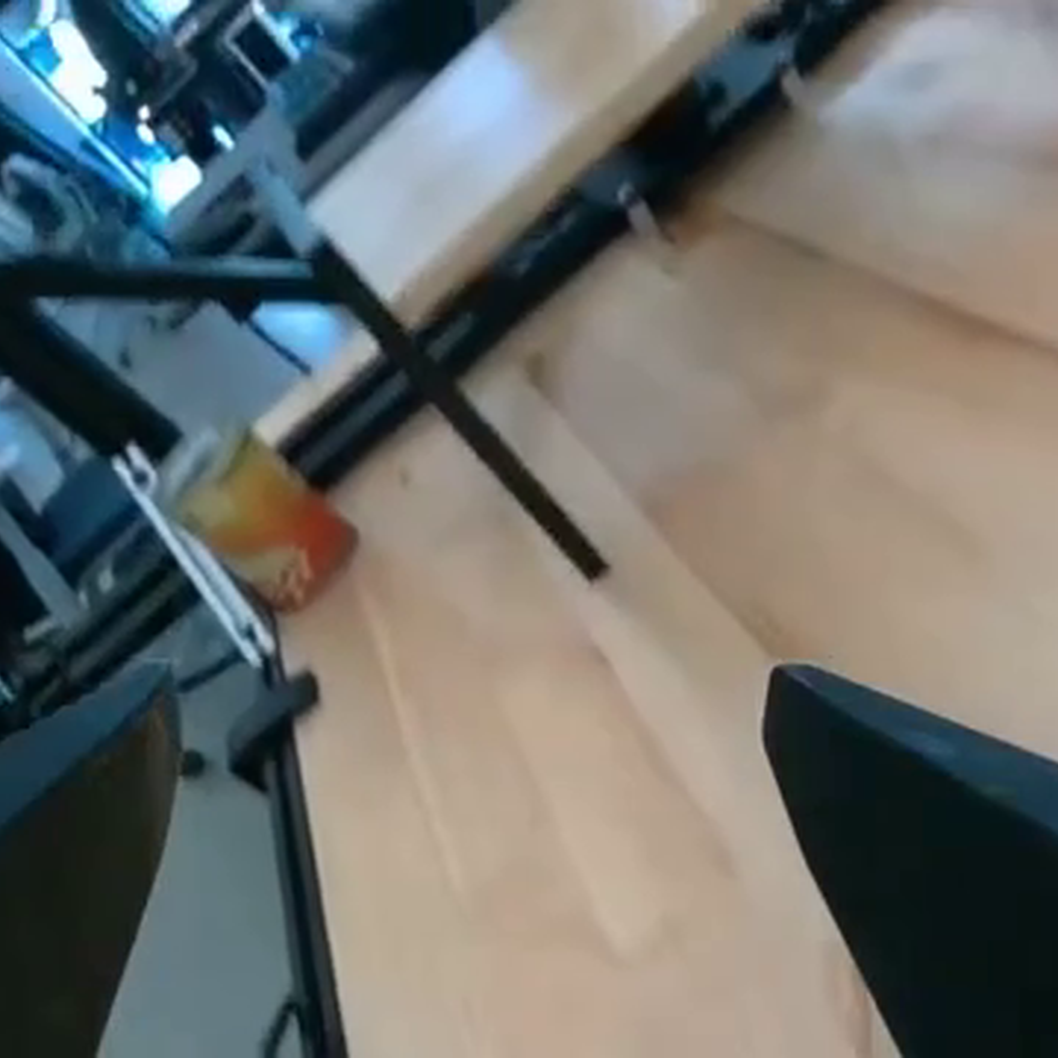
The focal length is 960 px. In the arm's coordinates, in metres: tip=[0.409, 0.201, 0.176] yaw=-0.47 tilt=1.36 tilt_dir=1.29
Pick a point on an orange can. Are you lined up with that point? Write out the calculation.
Orange can: at (260, 515)
Spot straight below the gripper: below the image
Gap right in the image ~ -0.203 m
Gap up in the image ~ 0.335 m
Image right, in the arm's axes = (cos(yaw), sin(yaw)) = (cos(-0.47), sin(-0.47)) = (0.892, -0.453)
Image up, in the arm's axes = (-sin(yaw), cos(yaw)) = (0.453, 0.892)
Move = gap right * image right + gap up * image up = -0.203 * (0.892, -0.453) + 0.335 * (0.453, 0.892) = (-0.029, 0.391) m
Goal = tip + move = (0.409, 0.201) + (-0.029, 0.391) = (0.380, 0.592) m
Length of the move = sqrt((-0.029)**2 + 0.391**2) = 0.392 m
Lined up (within 0.02 m)? 0.392 >= 0.02, so no
